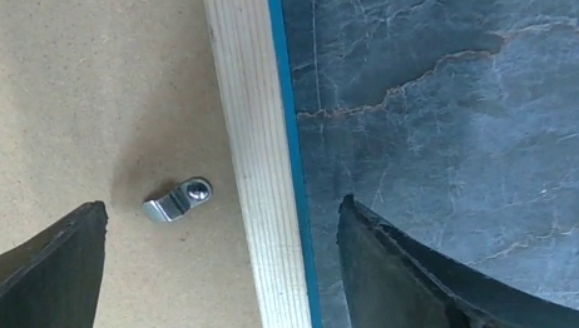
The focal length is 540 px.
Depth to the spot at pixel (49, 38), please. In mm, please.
approx. 132 mm

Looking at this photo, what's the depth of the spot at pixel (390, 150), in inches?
approx. 6.0 in

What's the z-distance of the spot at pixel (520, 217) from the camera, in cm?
approx. 15.7 cm

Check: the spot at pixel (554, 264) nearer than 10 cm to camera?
nope

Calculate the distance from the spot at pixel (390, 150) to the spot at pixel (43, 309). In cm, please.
approx. 9.6 cm

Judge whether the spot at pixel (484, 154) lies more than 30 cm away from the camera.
nope

